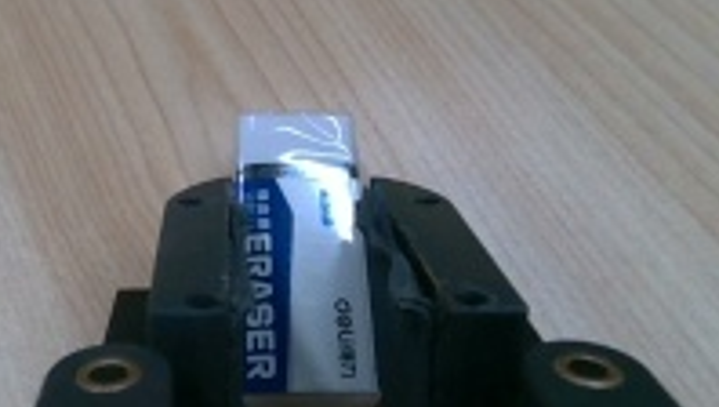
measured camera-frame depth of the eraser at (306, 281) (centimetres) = 8.8
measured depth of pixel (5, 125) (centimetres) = 12.2
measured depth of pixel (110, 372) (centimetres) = 6.5
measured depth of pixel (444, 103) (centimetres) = 13.7
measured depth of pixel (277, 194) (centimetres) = 9.3
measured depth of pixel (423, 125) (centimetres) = 13.4
